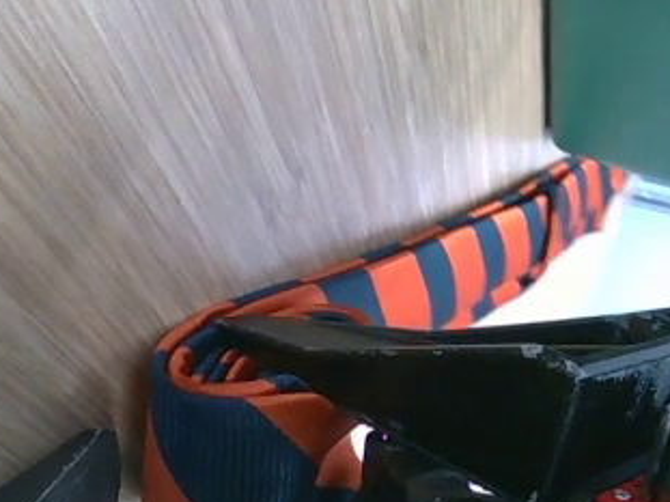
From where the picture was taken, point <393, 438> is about 13.4 centimetres away.
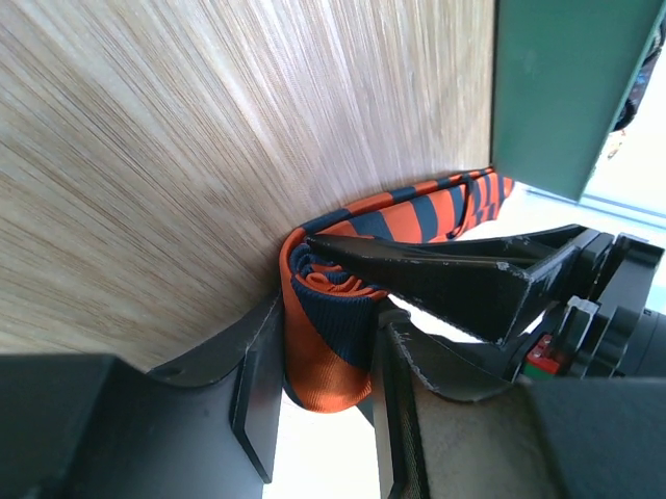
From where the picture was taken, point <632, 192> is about 69.1 centimetres away.
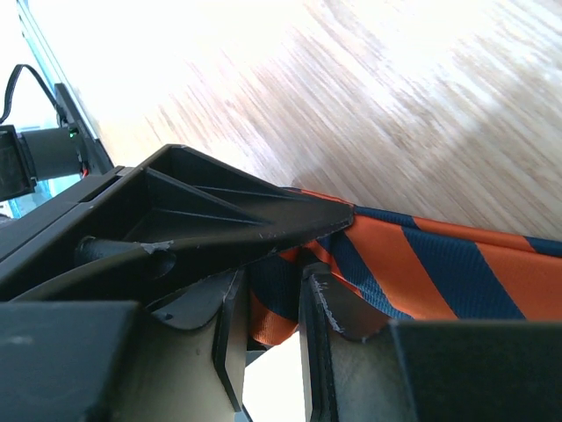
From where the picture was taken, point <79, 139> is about 42.5 centimetres away.
